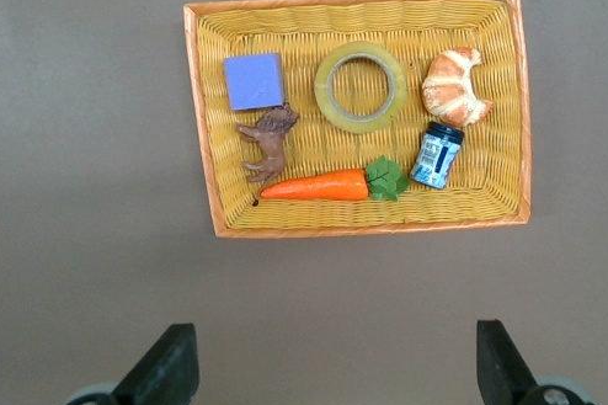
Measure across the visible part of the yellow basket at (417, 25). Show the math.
Physical span: about 39.4 cm
Edge pixels: (197, 122), (528, 105)
Span in the image = sqrt((528 - 197)^2 + (122 - 105)^2) = 331 px
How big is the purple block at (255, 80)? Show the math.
Physical span: about 6.3 cm
Edge pixels: (227, 84), (281, 78)
Span in the image = sqrt((281 - 227)^2 + (84 - 78)^2) = 54 px
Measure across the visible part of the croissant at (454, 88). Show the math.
Physical span: about 9.5 cm
Edge pixels: (445, 50), (463, 125)
Span in the image = sqrt((463 - 445)^2 + (125 - 50)^2) = 77 px
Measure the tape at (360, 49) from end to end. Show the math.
Physical span: about 11.4 cm
Edge pixels: (315, 88), (406, 88)
Span in the image = 406 - 315 = 91 px
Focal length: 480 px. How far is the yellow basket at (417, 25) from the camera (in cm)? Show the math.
Depth = focal length * physical span / span in the image = 480 * 39.4 / 331 = 57.1 cm
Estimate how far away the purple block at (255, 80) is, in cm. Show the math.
Depth = focal length * physical span / span in the image = 480 * 6.3 / 54 = 56.0 cm
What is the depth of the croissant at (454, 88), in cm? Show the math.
Depth = focal length * physical span / span in the image = 480 * 9.5 / 77 = 59.2 cm
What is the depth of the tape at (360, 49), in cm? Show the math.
Depth = focal length * physical span / span in the image = 480 * 11.4 / 91 = 60.1 cm
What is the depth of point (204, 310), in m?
0.666
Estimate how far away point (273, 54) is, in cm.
55.1
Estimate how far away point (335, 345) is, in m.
0.674
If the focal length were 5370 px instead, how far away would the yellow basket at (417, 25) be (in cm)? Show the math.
Depth = focal length * physical span / span in the image = 5370 * 39.4 / 331 = 639.2 cm
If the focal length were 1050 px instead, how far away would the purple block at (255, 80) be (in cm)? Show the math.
Depth = focal length * physical span / span in the image = 1050 * 6.3 / 54 = 122.5 cm
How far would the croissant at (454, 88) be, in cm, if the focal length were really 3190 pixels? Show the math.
Depth = focal length * physical span / span in the image = 3190 * 9.5 / 77 = 393.6 cm
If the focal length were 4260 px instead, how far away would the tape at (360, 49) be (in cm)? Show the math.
Depth = focal length * physical span / span in the image = 4260 * 11.4 / 91 = 533.7 cm
